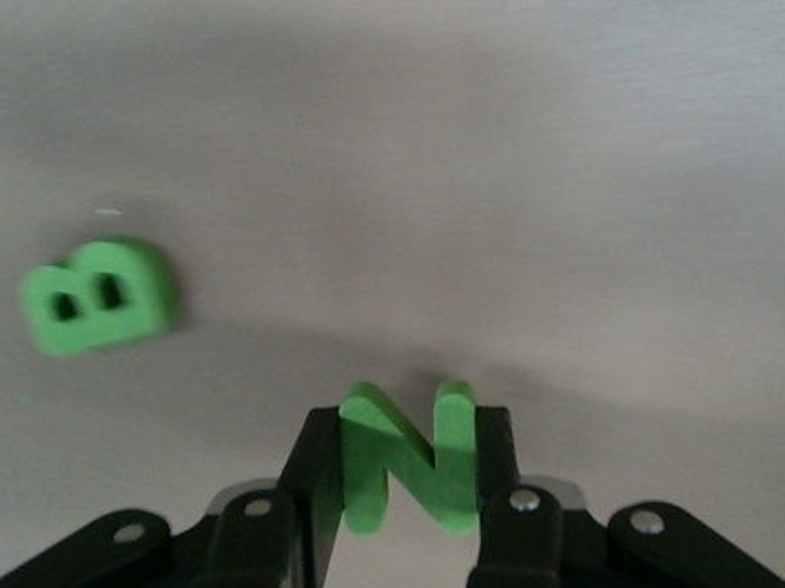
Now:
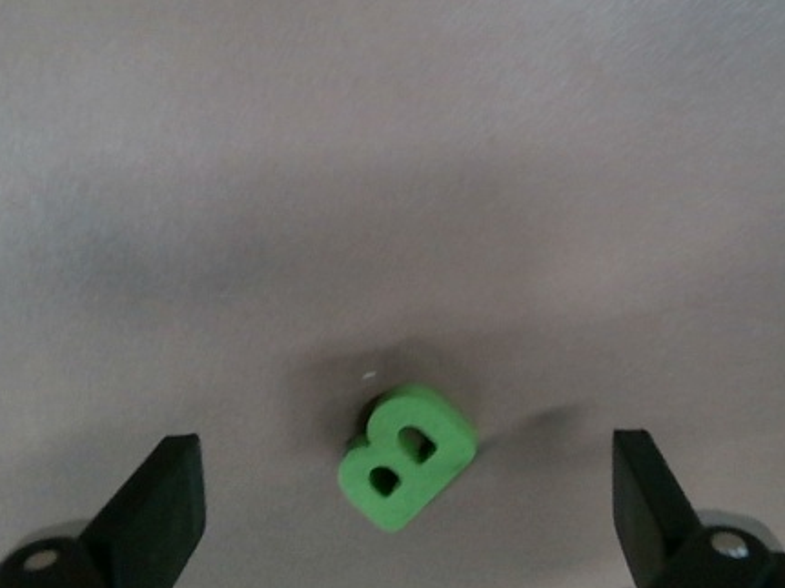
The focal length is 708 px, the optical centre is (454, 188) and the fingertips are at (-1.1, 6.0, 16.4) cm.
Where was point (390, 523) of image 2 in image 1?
[50, 346]
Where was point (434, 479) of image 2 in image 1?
[109, 331]
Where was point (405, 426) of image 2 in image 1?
[107, 272]
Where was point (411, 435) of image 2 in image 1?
[107, 282]
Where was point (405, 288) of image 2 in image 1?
[183, 155]
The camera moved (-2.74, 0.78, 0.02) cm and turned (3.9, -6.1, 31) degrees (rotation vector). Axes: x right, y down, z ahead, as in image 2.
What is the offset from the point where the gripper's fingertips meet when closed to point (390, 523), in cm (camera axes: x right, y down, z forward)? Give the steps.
Match in image 1: (50, 346)
Lens distortion: small
Without the rotation = (50, 346) rotated by (-3.9, 6.1, -31) degrees = (278, 551)
Shift in x = 278 − 390 = -112 px
Pixels from centre = 278 − 454 = -176 px
Depth = (focal length × move right − pixels from centre × move ahead) ÷ shift = (708 × (-2.74) − (-176) × 0.02) ÷ (-112) = (-1939.92 − (-3.52)) ÷ (-112) = -1936.4 ÷ (-112) = 17.3 cm
Right of the camera = (x − centre x) × depth ÷ focal length = (390 − 454) × 17.3 ÷ 708 = -1.6 cm
Down from the camera = (y − centre y) × depth ÷ focal length = (523 − 188) × 17.3 ÷ 708 = 8.2 cm
Offset = (right, down, depth) − fingertips = (-1.6, 8.2, 17.3) − (-1.1, 6.0, 16.4) = (-0.5, 2.2, 0.9) cm
Would the fingertips close on that exact spot? no
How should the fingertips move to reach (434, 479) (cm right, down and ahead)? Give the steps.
Match in image 1: (109, 331)
Lens distortion: small
Without the rotation = (109, 331) rotated by (-3.9, 6.1, -31) degrees = (319, 510)
Shift in x = 319 − 434 = -115 px
Pixels from centre = 319 − 454 = -135 px
Depth = (focal length × move right − pixels from centre × move ahead) ÷ shift = (708 × (-2.74) − (-135) × 0.02) ÷ (-115) = (-1939.92 − (-2.7)) ÷ (-115) = -1937.22 ÷ (-115) = 16.8 cm
Right of the camera = (x − centre x) × depth ÷ focal length = (434 − 454) × 16.8 ÷ 708 = -0.5 cm
Down from the camera = (y − centre y) × depth ÷ focal length = (479 − 188) × 16.8 ÷ 708 = 6.9 cm
Offset = (right, down, depth) − fingertips = (-0.5, 6.9, 16.8) − (-1.1, 6.0, 16.4) = (0.6, 0.9, 0.4) cm
Would the fingertips close on that exact spot? maybe
